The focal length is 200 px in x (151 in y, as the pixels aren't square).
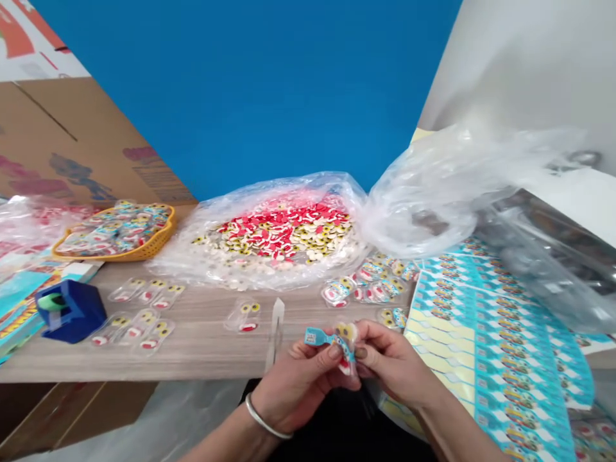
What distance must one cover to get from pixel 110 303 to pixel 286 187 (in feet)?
1.778

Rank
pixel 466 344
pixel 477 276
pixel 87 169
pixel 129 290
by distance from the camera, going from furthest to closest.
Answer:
pixel 87 169
pixel 129 290
pixel 477 276
pixel 466 344

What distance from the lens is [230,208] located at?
0.582m

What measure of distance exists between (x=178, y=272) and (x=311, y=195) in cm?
41.0

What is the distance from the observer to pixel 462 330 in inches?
14.10

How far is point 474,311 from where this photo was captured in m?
0.382

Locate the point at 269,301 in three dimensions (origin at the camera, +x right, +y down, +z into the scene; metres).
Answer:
(-0.083, 0.204, 0.441)

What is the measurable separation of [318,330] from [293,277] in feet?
0.686

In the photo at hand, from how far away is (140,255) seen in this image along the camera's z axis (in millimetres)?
512

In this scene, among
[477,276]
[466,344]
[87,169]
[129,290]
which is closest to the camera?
[466,344]

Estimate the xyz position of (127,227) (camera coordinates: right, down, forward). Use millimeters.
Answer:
(-435, -13, 507)

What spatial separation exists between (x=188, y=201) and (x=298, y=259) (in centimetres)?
54.5

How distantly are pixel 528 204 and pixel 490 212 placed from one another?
3.43 inches

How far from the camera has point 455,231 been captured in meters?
0.491

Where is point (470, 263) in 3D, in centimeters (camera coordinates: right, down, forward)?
(39.8, 10.5, 46.8)

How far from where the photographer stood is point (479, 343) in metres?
0.340

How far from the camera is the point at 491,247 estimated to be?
1.568 feet

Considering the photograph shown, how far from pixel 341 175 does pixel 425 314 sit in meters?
0.434

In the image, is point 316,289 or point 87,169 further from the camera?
point 87,169

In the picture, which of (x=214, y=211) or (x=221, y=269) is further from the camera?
(x=214, y=211)

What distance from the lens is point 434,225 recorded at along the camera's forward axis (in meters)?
0.559

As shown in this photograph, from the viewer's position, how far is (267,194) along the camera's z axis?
55.2 centimetres

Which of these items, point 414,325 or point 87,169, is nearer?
point 414,325
